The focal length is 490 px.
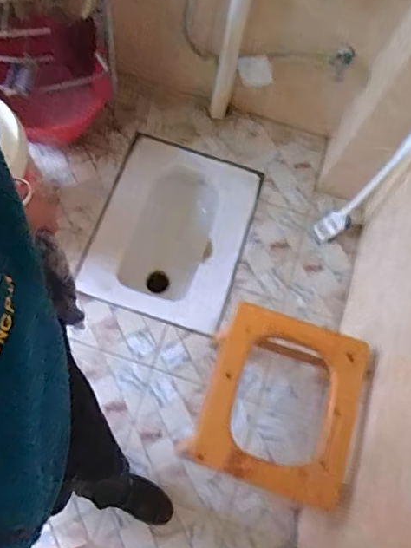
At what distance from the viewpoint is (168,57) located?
1.487 meters

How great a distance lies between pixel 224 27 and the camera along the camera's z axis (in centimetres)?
129.8

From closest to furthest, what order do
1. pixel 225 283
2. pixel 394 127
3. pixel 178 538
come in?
pixel 178 538
pixel 394 127
pixel 225 283

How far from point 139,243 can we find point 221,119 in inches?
19.16

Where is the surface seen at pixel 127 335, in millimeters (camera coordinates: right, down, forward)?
(-219, 171, 1369)

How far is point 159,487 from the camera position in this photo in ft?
4.119

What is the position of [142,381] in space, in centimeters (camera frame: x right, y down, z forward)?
(-17.1, 29.1, 132.2)

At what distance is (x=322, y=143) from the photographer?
1560 millimetres

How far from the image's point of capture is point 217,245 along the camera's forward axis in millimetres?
1549

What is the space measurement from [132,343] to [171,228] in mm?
443

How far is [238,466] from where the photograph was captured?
977 mm

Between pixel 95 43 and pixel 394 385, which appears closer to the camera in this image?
pixel 394 385

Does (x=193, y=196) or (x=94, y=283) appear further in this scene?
(x=193, y=196)

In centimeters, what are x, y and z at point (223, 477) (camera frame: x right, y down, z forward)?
(4.3, 51.4, 125.2)

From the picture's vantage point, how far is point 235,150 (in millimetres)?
1594

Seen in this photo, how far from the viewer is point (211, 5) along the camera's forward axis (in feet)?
4.092

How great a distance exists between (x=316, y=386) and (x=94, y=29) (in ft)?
3.562

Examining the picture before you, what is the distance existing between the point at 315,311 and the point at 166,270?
0.502 metres

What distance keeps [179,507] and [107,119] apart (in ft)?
3.647

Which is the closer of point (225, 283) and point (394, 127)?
point (394, 127)

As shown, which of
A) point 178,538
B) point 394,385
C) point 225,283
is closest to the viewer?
point 394,385

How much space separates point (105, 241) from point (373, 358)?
3.167 feet

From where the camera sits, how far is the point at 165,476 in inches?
49.61
